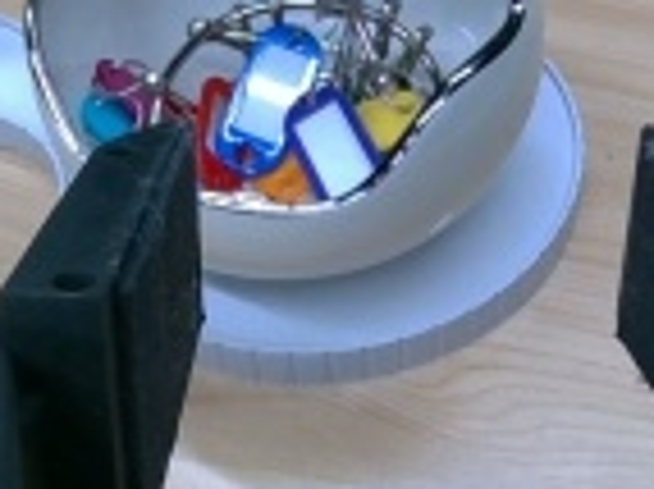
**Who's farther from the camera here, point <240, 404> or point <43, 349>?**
point <240, 404>

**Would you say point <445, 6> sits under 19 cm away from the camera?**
no

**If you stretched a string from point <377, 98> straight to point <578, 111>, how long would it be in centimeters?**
7.3 cm

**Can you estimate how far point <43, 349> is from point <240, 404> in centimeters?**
20.9 cm

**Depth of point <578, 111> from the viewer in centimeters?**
32.0 cm

